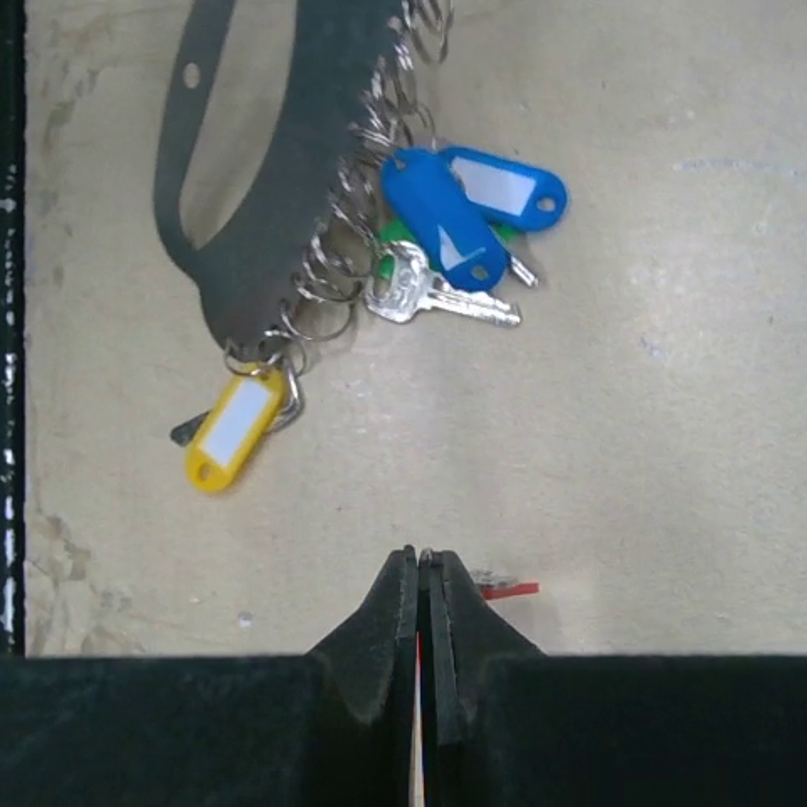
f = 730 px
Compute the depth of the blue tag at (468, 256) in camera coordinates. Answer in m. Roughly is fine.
About 0.22 m from the camera.

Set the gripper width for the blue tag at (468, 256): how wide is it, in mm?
Best guess: 19 mm.

